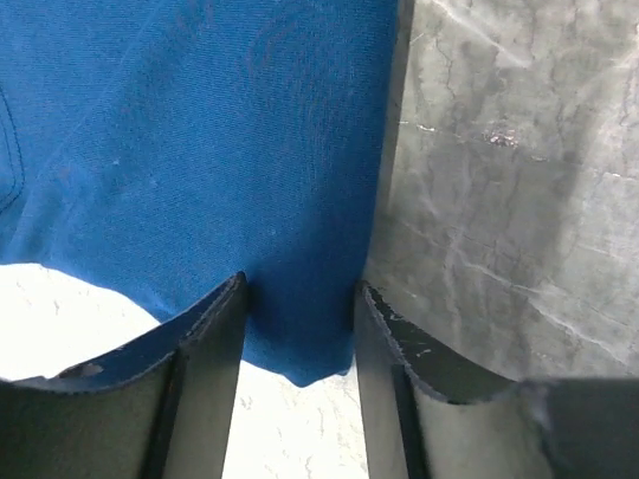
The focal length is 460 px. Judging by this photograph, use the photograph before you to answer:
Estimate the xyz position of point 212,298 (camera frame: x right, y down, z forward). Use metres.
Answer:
(-0.028, 0.016, 0.122)

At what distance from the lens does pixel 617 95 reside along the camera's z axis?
0.105m

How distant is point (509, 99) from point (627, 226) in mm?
42

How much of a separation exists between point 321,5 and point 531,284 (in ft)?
0.310

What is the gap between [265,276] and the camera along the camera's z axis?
5.92 inches

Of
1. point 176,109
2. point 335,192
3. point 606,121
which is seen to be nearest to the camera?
point 606,121

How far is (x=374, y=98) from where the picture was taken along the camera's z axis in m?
0.128

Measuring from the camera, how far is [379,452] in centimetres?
8.8

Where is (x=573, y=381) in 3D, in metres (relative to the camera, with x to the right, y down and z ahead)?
(0.019, 0.010, 0.034)

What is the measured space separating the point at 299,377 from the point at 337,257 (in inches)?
1.84

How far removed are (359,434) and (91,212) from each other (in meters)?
0.134

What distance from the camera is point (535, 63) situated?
11.2cm

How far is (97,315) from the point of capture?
0.794 ft

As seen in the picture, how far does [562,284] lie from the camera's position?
0.121 m

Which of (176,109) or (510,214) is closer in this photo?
(510,214)

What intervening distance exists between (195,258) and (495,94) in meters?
0.112

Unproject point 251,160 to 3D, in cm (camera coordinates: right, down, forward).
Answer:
(-2.2, -2.5, 14.7)

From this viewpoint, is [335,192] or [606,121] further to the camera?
[335,192]

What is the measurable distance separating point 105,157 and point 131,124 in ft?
0.061

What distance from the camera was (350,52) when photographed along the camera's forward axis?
124mm

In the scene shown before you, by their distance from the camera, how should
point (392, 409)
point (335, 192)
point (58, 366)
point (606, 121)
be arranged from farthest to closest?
point (58, 366) → point (335, 192) → point (606, 121) → point (392, 409)

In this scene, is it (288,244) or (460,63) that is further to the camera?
(288,244)

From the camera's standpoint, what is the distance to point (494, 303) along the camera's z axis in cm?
13.2
